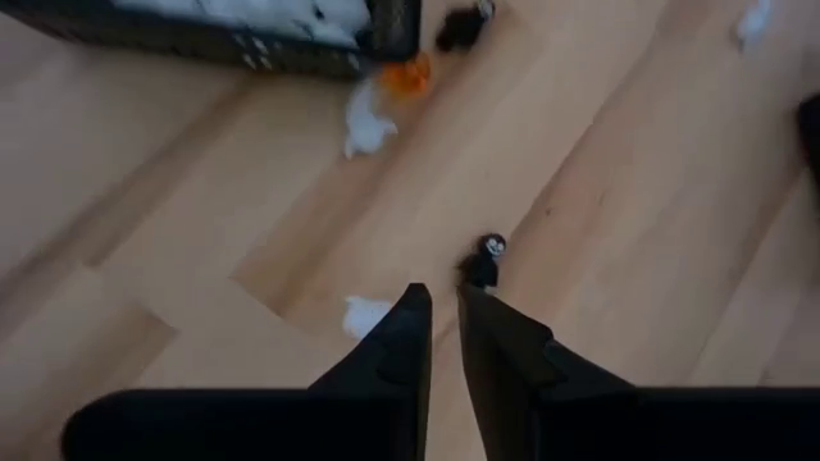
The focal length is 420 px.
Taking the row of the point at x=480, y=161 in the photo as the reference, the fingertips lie below it.
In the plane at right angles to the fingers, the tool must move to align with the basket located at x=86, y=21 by 4.7 in left and 3.0 in up.
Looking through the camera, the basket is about 5.3 in away.
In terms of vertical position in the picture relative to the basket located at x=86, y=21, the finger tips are further down.
